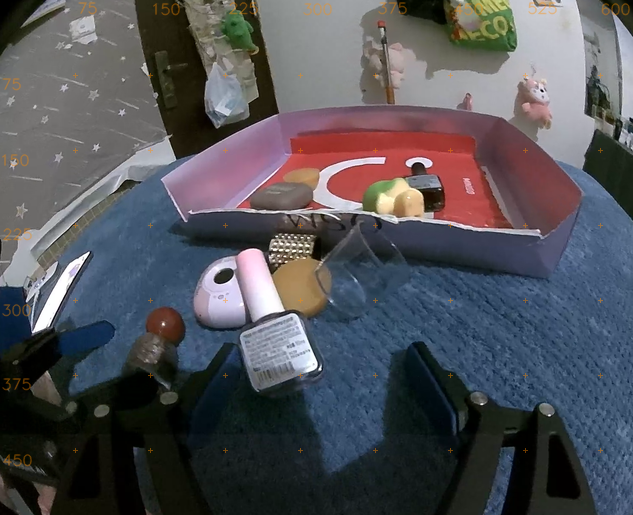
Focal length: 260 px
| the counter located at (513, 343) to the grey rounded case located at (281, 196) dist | 20.4 cm |
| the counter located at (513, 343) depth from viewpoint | 10.3 cm |
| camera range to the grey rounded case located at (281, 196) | 22.2 cm |
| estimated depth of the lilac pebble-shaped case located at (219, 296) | 13.9 cm |
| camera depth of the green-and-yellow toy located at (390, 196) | 17.3 cm |
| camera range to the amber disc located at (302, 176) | 26.2 cm |
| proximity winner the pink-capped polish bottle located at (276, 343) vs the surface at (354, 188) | the pink-capped polish bottle located at (276, 343) |
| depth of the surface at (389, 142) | 31.1 cm |
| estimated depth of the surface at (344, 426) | 9.5 cm |
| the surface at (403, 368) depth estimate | 11.1 cm |
